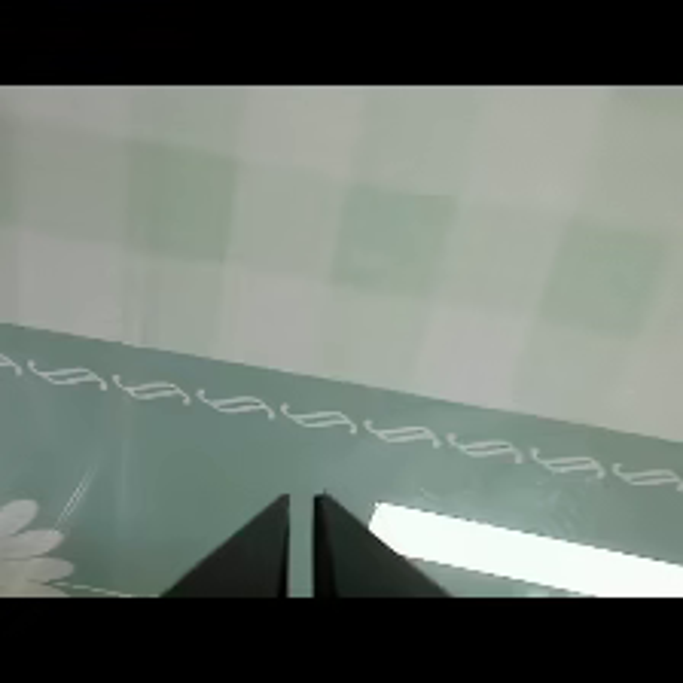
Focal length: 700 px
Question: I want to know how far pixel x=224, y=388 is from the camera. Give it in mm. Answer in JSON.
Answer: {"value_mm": 294}

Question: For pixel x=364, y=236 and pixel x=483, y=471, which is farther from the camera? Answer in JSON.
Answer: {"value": "pixel x=483, y=471"}

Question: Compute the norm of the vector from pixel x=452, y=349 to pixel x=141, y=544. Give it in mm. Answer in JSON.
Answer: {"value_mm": 172}

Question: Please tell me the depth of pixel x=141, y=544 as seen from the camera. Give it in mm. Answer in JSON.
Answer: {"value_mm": 332}

